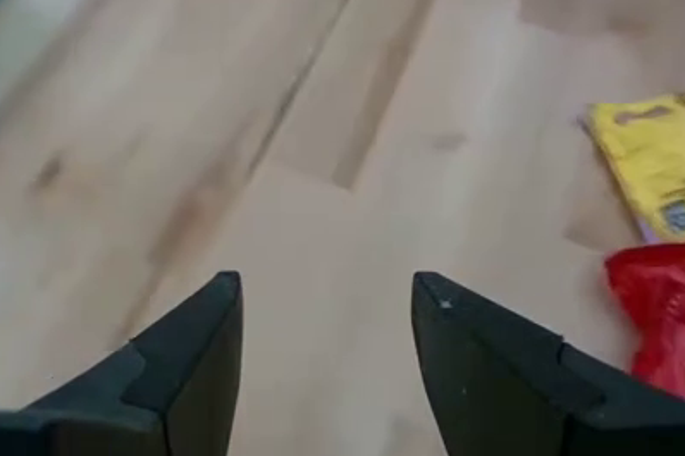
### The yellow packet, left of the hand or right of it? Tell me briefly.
Confirmed: right.

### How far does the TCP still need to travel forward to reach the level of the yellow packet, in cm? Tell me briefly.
Roughly 13.0 centimeters.

